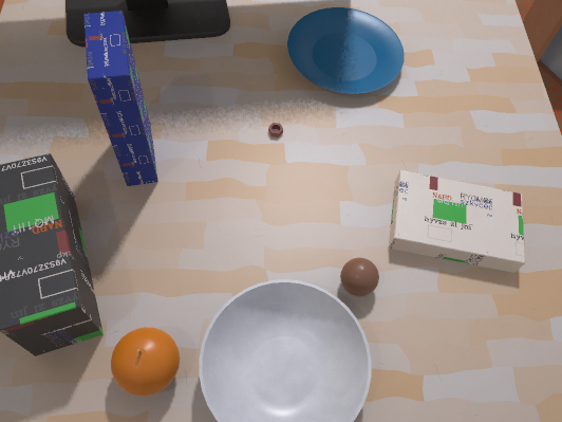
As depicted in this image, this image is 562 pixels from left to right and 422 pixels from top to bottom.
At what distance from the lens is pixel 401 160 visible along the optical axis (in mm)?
661

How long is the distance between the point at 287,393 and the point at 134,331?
0.517ft

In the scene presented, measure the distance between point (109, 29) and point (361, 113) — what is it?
0.333m

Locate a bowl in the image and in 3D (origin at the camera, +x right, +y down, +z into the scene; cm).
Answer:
(284, 367), at (0.4, 15.5, 52.5)

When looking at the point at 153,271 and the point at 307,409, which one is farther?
the point at 153,271

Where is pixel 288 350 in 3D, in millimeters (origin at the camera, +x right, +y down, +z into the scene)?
(8, 141, 533)

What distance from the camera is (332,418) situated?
1.593 feet

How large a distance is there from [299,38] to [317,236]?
0.299 m

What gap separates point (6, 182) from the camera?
513 millimetres

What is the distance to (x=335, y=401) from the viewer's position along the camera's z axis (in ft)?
1.641

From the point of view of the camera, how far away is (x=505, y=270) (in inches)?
23.30

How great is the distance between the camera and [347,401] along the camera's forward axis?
0.491 meters

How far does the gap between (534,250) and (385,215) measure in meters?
0.179

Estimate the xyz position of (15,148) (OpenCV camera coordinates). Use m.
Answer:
(-0.312, -0.073, 0.634)

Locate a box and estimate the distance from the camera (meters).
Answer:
(38, 256), 0.478 meters

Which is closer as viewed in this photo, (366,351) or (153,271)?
(366,351)

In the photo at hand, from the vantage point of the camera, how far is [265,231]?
601 mm

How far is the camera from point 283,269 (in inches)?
22.83

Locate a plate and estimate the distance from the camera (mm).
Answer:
[345, 50], 742 mm
